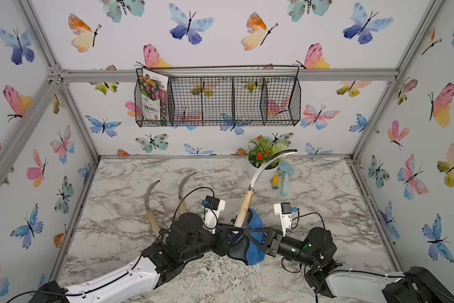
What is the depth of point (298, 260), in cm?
71.5
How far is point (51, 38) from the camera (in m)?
0.875
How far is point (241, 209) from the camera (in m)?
0.766
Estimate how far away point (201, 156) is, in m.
1.263
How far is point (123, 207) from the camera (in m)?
1.062
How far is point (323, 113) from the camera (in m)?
1.105
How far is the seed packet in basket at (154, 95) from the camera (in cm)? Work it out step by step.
Edges: (154, 71), (154, 119)
Physical span ≈ 15.5 cm
Apparent span = 119 - 71 = 48 px
Focal length ≈ 270 px
Distance from the camera = focal length · physical span / apparent span = 270 · 15.5 / 48 = 87.2 cm
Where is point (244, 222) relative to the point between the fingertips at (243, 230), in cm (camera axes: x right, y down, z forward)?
0.2, -2.5, -0.9
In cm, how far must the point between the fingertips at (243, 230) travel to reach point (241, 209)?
6.0
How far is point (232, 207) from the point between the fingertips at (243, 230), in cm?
7.1
